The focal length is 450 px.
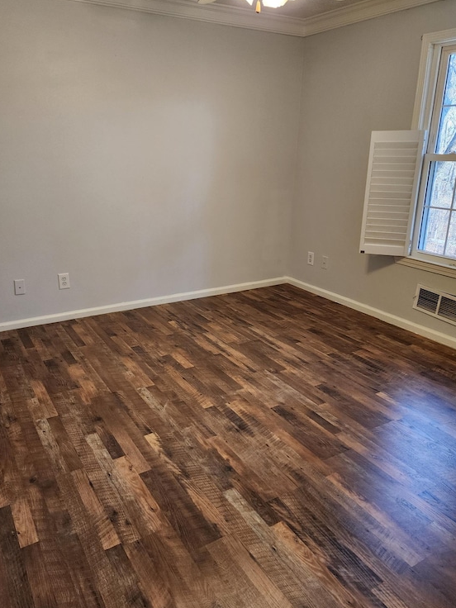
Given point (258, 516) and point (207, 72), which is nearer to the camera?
point (258, 516)

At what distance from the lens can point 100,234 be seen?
3.81 m

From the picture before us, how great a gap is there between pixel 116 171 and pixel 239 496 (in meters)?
2.80

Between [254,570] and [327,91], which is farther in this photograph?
[327,91]

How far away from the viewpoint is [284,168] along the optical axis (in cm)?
466

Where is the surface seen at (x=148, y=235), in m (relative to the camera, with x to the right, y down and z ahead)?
(-0.72, -0.62, 4.04)

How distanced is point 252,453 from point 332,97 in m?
3.41

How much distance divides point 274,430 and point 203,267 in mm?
2325

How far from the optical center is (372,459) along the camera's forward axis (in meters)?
2.24

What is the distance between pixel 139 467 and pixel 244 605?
80 centimetres

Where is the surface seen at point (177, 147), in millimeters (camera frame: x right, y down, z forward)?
(-452, -1392, 3977)

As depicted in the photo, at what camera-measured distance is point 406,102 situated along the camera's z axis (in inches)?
142

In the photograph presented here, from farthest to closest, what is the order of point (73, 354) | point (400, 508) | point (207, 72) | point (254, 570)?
point (207, 72), point (73, 354), point (400, 508), point (254, 570)

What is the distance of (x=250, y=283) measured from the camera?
4815 millimetres

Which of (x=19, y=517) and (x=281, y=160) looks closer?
(x=19, y=517)

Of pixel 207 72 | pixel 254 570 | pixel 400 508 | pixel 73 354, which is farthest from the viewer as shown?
pixel 207 72

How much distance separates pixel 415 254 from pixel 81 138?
2.87 meters

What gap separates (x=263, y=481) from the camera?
2.06 metres

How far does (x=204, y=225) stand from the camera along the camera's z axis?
14.2 ft

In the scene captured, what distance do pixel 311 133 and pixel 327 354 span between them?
236 centimetres

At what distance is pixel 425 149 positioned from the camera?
11.6ft

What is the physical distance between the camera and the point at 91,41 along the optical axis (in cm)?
339

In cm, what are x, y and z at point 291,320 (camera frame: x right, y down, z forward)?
(56, 14, 402)
